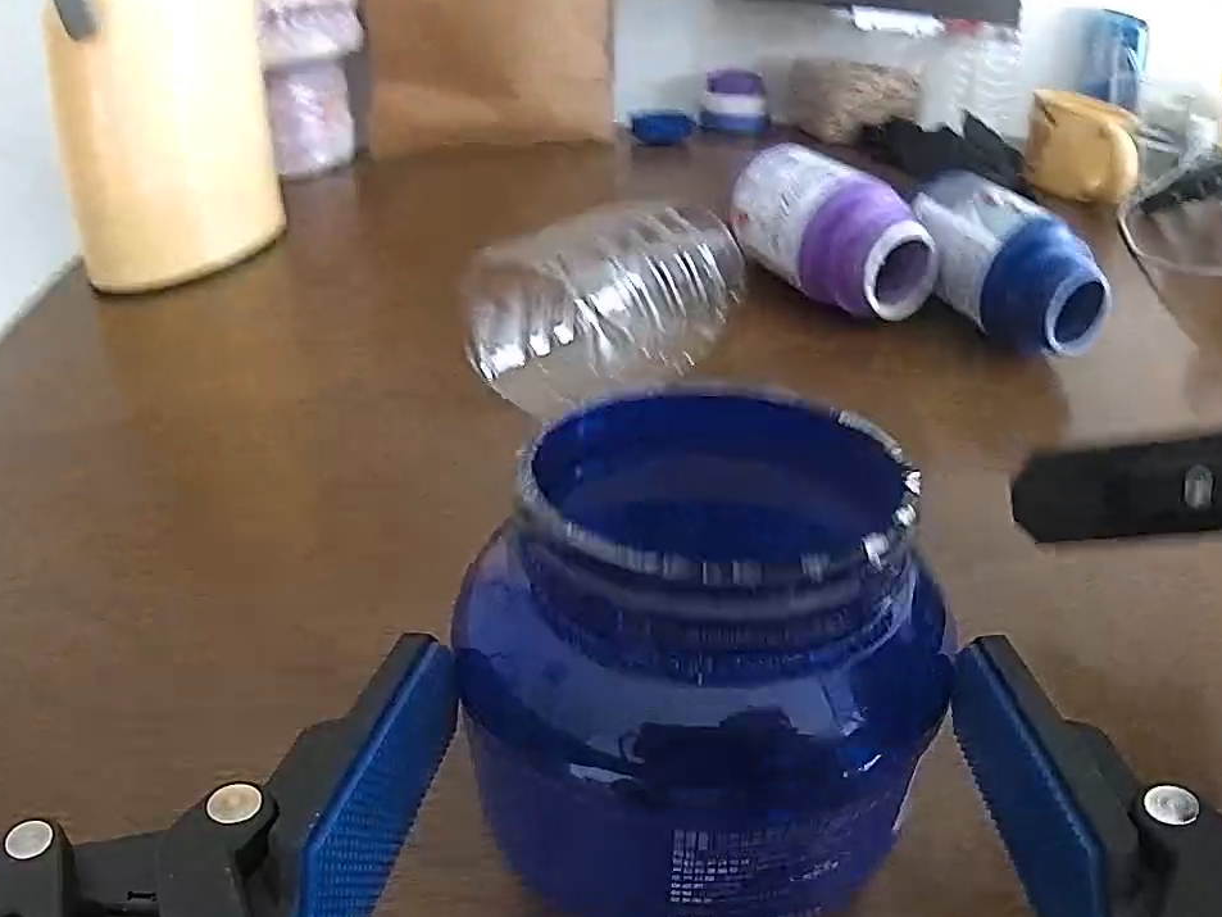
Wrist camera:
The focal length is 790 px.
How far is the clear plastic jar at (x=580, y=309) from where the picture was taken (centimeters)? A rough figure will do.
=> 24 cm
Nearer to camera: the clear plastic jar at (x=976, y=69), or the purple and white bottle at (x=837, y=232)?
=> the purple and white bottle
